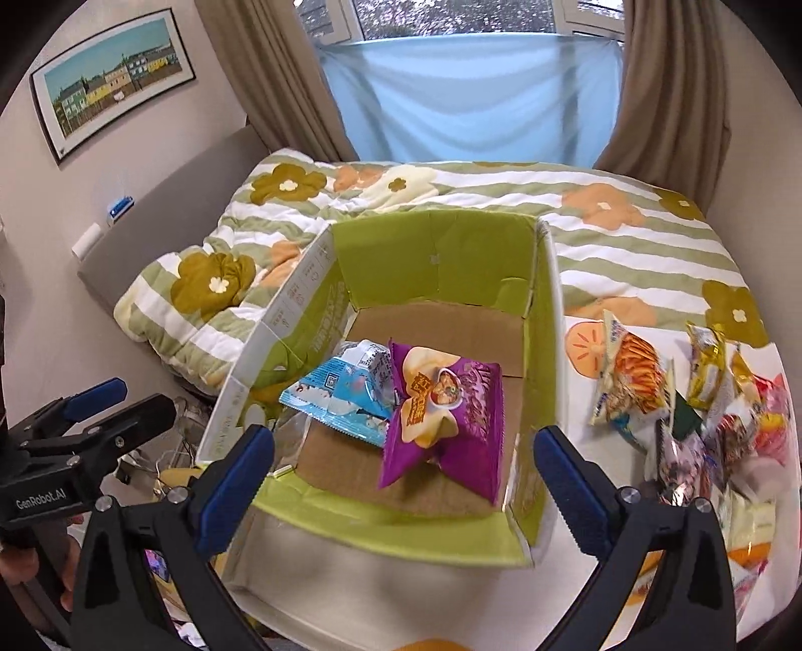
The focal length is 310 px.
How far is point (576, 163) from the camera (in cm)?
109.4
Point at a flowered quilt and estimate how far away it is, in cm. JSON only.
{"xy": [451, 201], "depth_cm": 90.5}
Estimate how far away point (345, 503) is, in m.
0.261
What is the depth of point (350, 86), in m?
1.081
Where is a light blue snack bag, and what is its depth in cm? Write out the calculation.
Position in the image: (341, 396)
Endpoints: (329, 426), (364, 339)
Apparent span = sqrt((364 - 329)**2 + (426 - 339)**2) = 94 px
Actual span ~ 8.7 cm
Depth = focal length * actual span / apparent span = 310 * 8.7 / 94 = 28.7 cm
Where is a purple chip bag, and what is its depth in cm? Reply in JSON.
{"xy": [446, 411], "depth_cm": 21.1}
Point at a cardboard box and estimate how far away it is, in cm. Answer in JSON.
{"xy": [436, 251], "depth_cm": 34.3}
